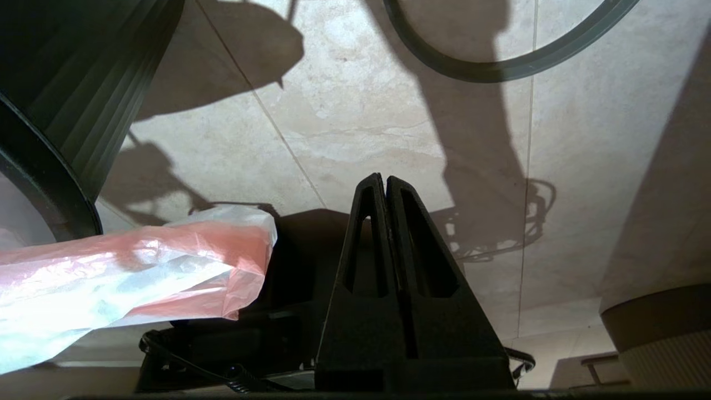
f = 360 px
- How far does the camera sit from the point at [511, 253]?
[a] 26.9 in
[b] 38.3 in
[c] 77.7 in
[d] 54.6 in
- a
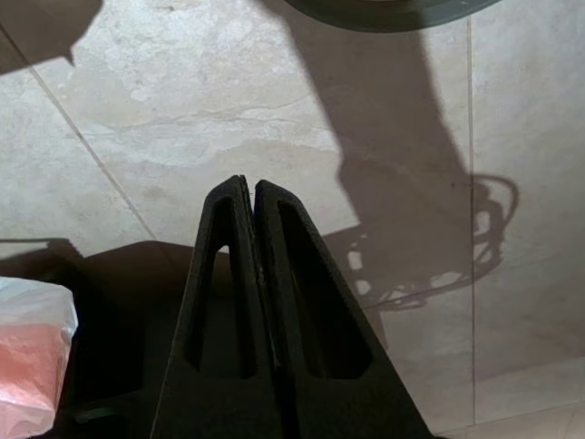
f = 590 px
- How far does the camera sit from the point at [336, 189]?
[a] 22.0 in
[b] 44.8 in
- a
